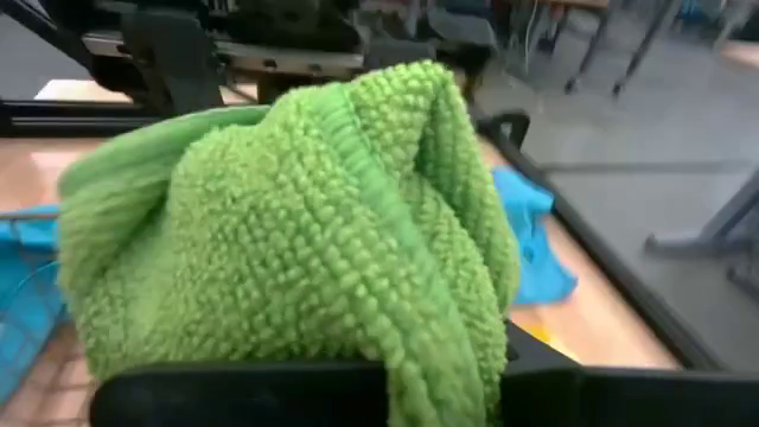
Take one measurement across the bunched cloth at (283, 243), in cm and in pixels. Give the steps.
Actual size ≈ 9.4 cm
Edges: (59, 243), (516, 243)
Apparent size = 516 - 59 = 457 px
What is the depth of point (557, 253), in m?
0.48
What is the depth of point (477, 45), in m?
0.17
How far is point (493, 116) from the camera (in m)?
0.69
